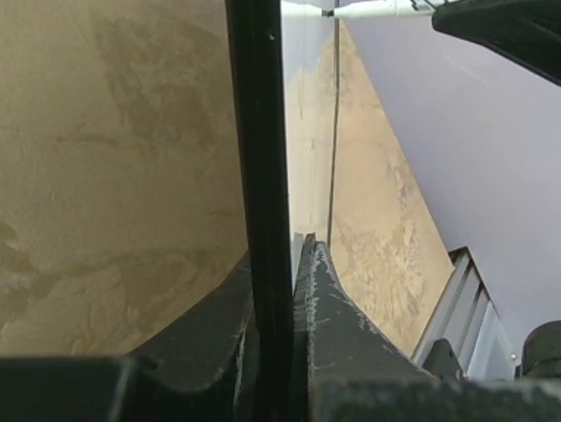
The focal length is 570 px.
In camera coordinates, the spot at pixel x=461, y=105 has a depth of 632 millimeters.
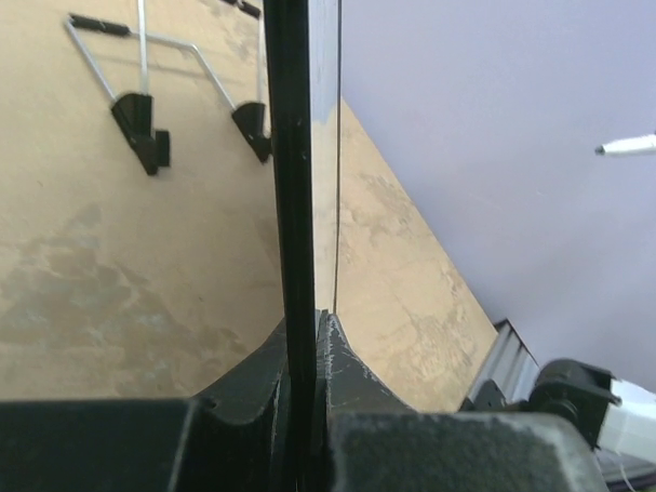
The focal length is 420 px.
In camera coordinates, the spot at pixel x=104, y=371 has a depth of 258 millimeters.
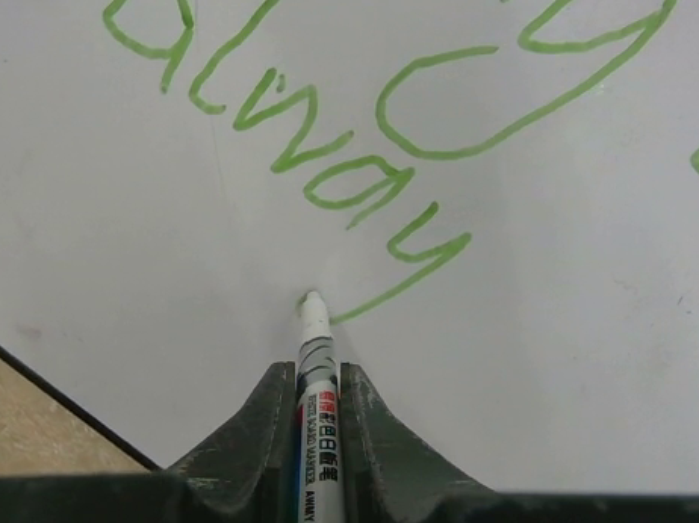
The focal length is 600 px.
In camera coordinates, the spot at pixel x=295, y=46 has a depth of 159 millimeters.
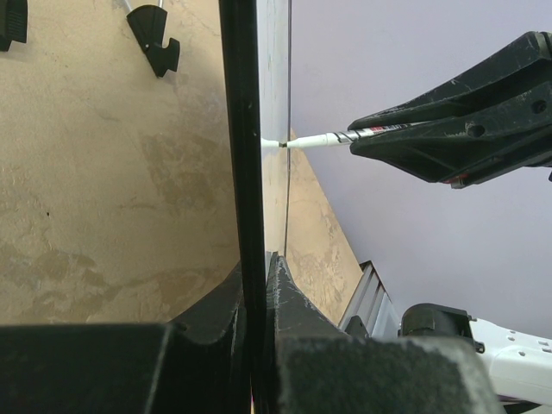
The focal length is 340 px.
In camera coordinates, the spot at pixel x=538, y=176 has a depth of 541 millimeters.
